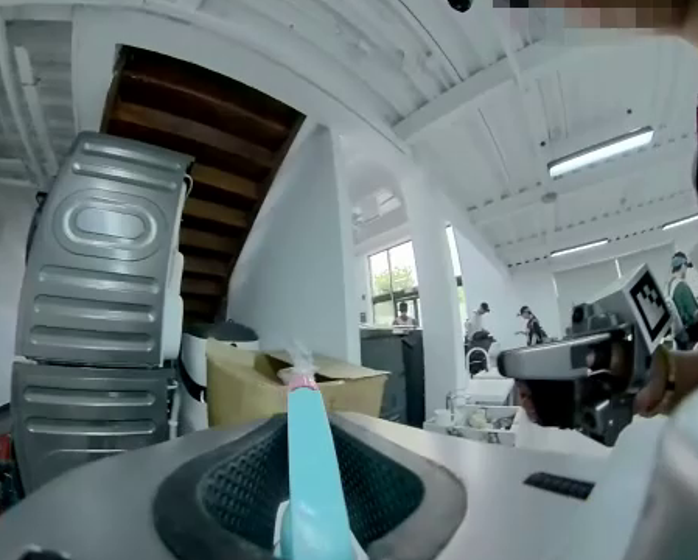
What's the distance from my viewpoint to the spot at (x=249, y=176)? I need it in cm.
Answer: 168.6
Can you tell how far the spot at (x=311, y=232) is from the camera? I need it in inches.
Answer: 58.9
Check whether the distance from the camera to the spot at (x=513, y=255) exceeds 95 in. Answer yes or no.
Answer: yes
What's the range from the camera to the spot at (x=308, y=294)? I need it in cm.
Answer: 141.6
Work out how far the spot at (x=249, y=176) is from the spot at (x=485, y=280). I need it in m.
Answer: 5.871
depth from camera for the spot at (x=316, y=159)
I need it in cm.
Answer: 159.2
